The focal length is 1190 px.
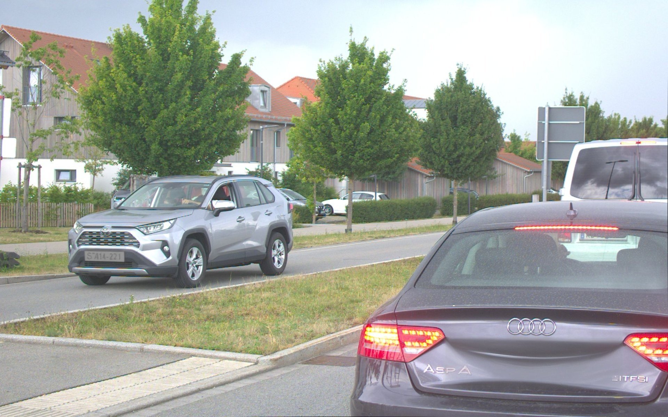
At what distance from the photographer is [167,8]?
3084 centimetres

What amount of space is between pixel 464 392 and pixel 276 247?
47.8 feet

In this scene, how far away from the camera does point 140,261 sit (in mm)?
16582

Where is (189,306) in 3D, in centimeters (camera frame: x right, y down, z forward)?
(-161, 116, 1353)

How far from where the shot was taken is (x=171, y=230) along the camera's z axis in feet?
54.8

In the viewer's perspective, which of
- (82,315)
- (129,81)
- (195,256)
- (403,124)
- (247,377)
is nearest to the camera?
(247,377)

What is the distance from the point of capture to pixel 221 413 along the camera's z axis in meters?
7.97

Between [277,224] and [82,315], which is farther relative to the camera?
[277,224]

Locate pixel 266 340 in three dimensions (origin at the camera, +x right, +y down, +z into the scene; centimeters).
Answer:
(-57, 117, 1033)

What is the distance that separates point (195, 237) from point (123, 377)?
7.76 m

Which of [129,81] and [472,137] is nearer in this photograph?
[129,81]

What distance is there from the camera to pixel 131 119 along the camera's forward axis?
30265 mm

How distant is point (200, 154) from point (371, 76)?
12.4m

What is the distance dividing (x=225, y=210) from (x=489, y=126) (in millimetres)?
34927

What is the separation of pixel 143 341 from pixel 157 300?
186 inches

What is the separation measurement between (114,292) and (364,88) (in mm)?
25255

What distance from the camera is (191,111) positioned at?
29665 mm

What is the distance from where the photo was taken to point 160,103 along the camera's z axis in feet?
98.4

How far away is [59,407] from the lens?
8.01 metres

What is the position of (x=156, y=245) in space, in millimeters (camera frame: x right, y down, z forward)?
(-2447, 568, 16604)

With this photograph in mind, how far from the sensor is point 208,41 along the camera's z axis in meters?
31.0

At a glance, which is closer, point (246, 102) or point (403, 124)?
point (246, 102)

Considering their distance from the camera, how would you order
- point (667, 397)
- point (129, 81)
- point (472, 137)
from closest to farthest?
point (667, 397) → point (129, 81) → point (472, 137)
